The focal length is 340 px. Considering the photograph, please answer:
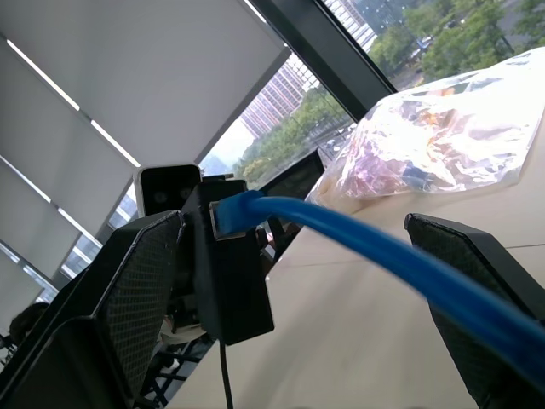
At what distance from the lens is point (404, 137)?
1.538 feet

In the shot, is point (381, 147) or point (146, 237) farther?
point (381, 147)

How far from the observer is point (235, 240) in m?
0.125

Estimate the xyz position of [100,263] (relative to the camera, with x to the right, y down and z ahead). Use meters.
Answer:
(-0.034, 0.012, 0.069)

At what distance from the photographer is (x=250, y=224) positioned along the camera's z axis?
10.7 cm

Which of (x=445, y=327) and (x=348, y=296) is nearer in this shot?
(x=445, y=327)

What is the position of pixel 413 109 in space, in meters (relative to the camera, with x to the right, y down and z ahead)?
(0.214, -0.140, 0.494)

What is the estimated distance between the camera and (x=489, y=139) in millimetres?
368

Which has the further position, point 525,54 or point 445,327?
point 525,54

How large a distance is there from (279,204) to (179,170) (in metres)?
0.150

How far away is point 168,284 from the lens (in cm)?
8.9

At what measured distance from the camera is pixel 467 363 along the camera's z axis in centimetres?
7.2

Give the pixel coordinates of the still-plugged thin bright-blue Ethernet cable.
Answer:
(375, 248)

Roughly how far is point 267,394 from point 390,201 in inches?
11.44

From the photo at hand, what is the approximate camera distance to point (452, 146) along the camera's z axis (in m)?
0.400

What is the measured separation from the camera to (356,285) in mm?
391

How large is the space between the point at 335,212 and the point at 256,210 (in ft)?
0.097

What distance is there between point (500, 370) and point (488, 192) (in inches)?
12.74
